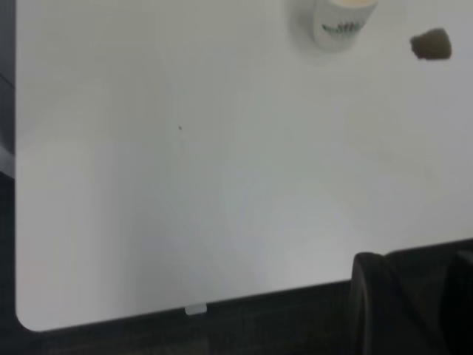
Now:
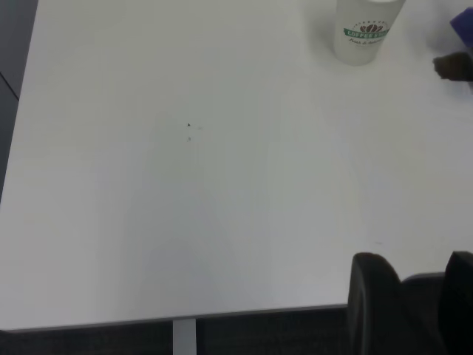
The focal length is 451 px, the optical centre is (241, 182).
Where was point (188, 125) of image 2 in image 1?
[179, 128]
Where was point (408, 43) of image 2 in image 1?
[385, 23]
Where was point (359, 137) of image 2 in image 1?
[340, 128]
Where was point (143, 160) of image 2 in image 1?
[142, 167]
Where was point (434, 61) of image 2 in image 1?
[412, 40]
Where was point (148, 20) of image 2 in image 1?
[128, 17]
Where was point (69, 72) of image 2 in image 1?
[59, 81]
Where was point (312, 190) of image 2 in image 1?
[299, 184]
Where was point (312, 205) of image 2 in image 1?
[300, 199]
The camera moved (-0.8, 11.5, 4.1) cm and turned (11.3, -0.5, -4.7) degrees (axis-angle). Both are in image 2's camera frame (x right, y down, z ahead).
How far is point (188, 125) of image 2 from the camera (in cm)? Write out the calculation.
Same point in image 1: (179, 128)
Lens distortion: small
With the camera's turn undone = (179, 128) rotated by (-11.3, 0.5, 4.7) degrees = (184, 212)
Shift in y = 212 - 125 = 87 px
Pixels from centre = 212 - 182 = 30 px
Depth = (focal length × move down - pixels from centre × move ahead) / shift = (451 × 11.5 - 30 × 4.1) / 87 = (5186.5 - 123) / 87 = 5063.5 / 87 = 58.2 cm
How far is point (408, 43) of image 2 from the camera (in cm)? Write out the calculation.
Same point in image 1: (385, 23)
Lens distortion: small
With the camera's turn undone = (385, 23) rotated by (-11.3, 0.5, 4.7) degrees = (391, 129)
Shift in y = 129 - 43 = 86 px
Pixels from centre = 129 - 182 = -53 px
Depth = (focal length × move down - pixels from centre × move ahead) / shift = (451 × 11.5 - (-53) × 4.1) / 86 = (5186.5 - (-217.3)) / 86 = 5403.8 / 86 = 62.8 cm
